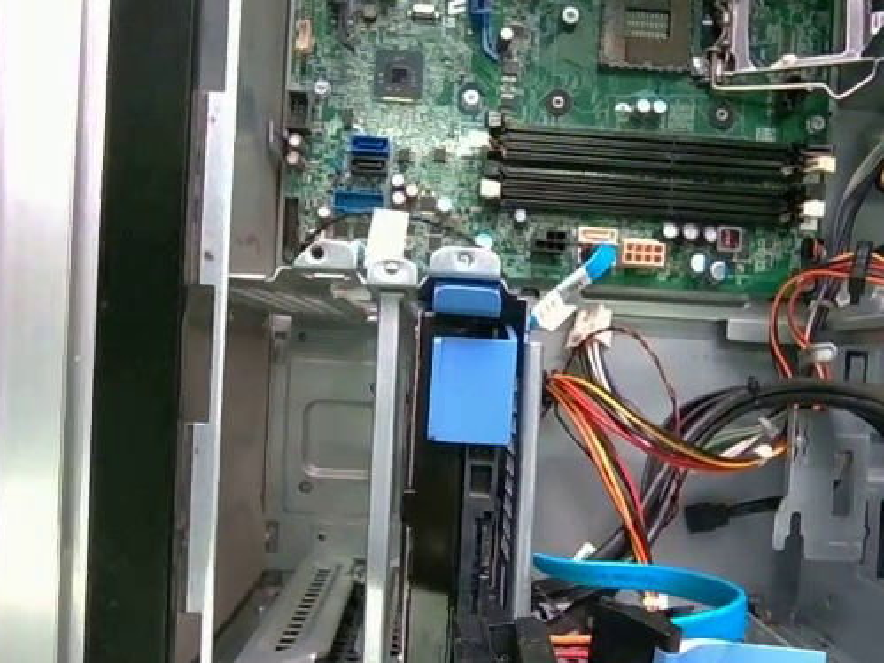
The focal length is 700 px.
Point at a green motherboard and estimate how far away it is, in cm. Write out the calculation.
Pixel: (392, 62)
Edges: (289, 96), (827, 121)
Apparent size = √((827 - 289)² + (121 - 96)²) = 539 px
Physical size ≈ 24.4 cm
Distance = focal length × physical size / apparent size = 700 × 24.4 / 539 = 31.7 cm
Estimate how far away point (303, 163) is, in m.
0.309
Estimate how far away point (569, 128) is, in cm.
31.6
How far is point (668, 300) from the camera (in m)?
0.329
